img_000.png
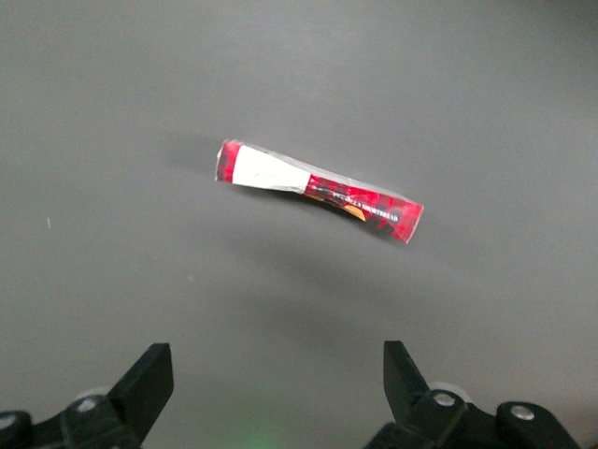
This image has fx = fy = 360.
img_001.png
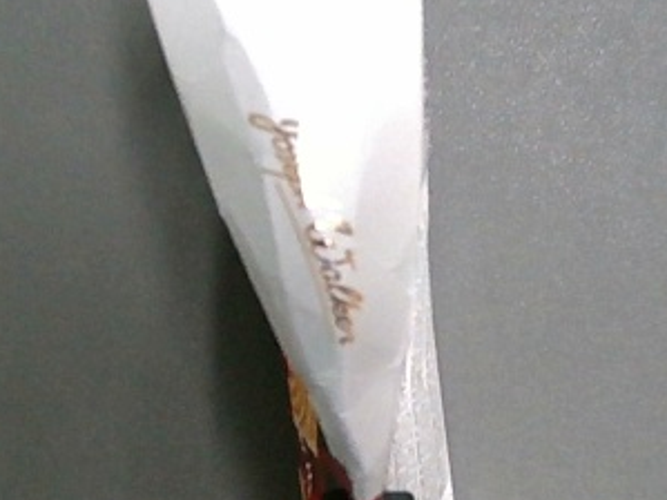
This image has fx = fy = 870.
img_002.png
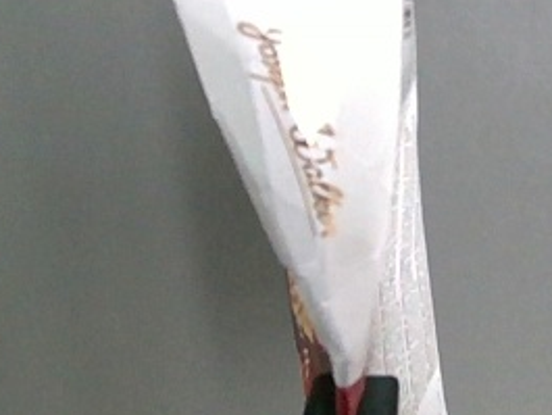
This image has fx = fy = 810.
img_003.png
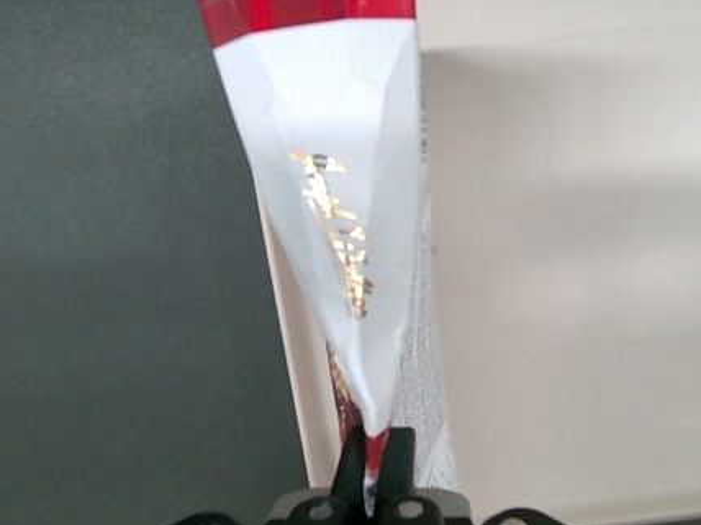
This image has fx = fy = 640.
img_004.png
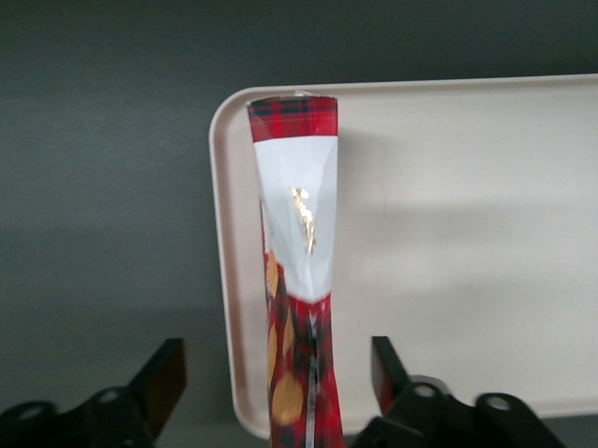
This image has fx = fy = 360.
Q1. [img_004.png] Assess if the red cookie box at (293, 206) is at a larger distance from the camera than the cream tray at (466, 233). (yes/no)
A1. no

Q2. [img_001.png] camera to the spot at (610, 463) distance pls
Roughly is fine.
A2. 232 mm

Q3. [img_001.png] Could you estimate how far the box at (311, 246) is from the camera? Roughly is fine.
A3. 131 mm

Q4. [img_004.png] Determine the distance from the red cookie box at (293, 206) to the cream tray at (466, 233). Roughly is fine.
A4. 176 mm

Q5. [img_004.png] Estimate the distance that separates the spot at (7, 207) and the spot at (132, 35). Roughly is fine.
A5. 150 mm

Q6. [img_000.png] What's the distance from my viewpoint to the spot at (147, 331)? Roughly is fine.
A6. 527 mm

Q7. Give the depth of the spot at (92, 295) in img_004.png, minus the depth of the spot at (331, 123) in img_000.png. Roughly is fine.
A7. -177 mm

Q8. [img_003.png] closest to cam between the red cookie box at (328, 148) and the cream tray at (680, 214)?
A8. the red cookie box

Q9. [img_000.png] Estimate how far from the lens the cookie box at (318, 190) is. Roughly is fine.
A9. 354 mm

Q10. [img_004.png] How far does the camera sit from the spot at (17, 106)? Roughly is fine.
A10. 246 mm

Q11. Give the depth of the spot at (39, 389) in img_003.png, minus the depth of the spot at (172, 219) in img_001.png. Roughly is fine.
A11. 80 mm

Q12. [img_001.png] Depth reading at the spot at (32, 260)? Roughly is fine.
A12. 228 mm

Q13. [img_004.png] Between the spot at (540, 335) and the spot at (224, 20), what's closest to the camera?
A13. the spot at (224, 20)

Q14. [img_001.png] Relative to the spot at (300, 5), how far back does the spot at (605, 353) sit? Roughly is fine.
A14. 101 mm

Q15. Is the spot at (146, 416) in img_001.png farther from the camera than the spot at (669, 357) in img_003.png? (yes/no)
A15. no

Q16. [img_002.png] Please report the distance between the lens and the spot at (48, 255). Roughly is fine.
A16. 551 mm

